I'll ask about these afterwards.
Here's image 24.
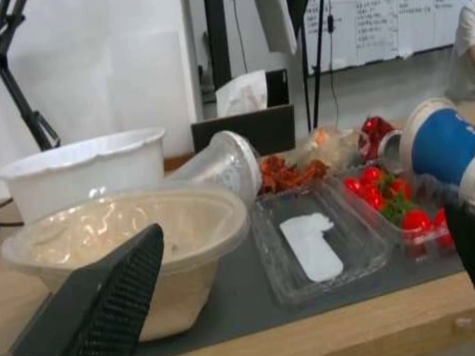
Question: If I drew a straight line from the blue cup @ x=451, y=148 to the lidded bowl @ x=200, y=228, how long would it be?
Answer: ~280 mm

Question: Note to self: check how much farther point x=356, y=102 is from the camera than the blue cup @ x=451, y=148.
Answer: ~2588 mm

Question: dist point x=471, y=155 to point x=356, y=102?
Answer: ~2780 mm

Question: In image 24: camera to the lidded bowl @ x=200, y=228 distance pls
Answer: ~309 mm

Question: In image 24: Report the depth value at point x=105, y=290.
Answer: ~88 mm

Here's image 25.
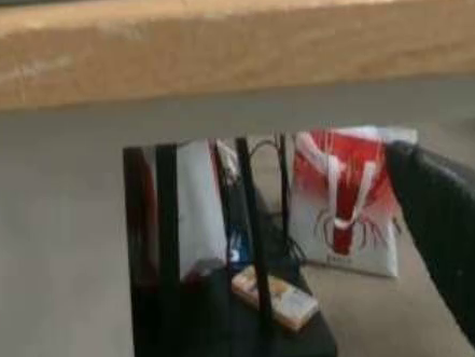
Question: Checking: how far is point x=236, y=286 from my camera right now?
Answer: ~1268 mm

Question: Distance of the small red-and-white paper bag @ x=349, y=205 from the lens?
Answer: ~1429 mm

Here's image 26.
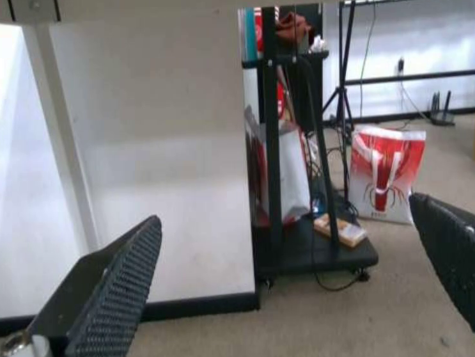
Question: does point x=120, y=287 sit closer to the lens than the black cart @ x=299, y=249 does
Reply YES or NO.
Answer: YES

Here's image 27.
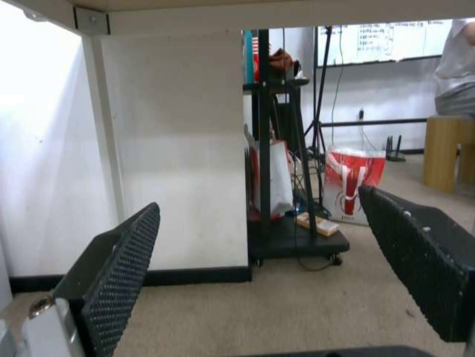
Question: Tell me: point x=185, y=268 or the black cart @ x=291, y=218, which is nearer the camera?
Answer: point x=185, y=268

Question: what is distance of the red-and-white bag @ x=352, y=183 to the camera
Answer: ~1264 mm

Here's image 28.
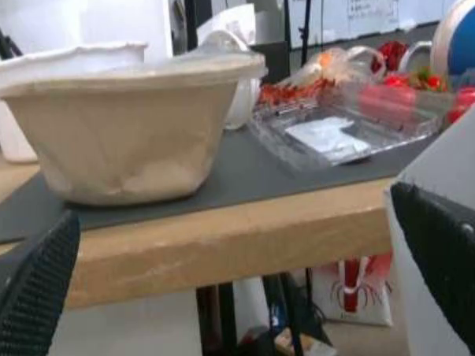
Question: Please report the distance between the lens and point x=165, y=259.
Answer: ~192 mm

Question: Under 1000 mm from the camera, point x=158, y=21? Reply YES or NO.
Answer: YES

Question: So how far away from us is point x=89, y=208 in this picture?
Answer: ~245 mm

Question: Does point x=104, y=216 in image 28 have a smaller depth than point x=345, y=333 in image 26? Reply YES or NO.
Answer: YES

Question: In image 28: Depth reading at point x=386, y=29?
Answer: ~2725 mm

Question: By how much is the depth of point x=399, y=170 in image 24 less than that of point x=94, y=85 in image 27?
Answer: 246 mm

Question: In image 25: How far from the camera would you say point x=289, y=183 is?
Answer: ~1551 mm

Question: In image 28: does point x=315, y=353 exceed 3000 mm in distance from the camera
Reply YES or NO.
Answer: NO

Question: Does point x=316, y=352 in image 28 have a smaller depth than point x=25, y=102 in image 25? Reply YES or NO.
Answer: NO

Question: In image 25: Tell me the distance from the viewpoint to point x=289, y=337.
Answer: ~1158 mm

